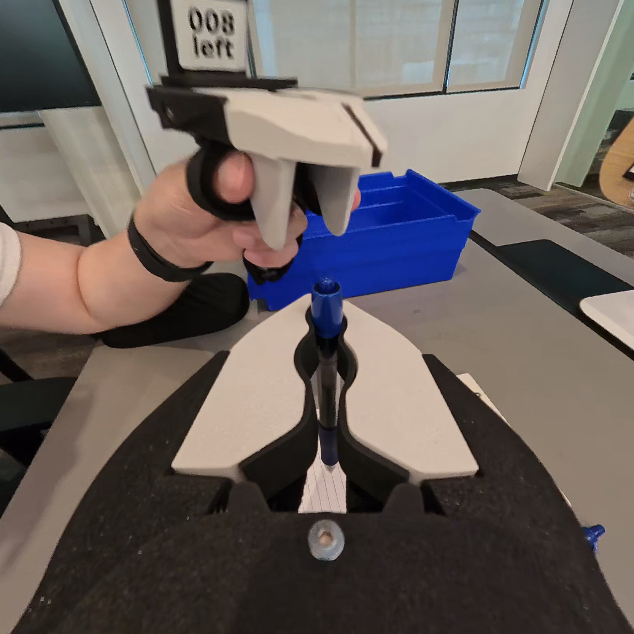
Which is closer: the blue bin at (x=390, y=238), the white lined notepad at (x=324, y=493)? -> That would be the white lined notepad.
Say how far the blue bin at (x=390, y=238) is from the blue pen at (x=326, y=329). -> About 290 millimetres.
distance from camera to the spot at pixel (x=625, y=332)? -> Somewhere near 324 millimetres.
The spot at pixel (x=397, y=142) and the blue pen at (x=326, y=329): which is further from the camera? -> I'd go with the spot at pixel (x=397, y=142).
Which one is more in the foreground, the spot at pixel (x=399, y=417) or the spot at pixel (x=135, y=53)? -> The spot at pixel (x=399, y=417), it seems.
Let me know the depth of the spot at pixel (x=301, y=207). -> Depth: 188 millimetres.
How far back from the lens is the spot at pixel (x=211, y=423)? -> Around 72 millimetres.
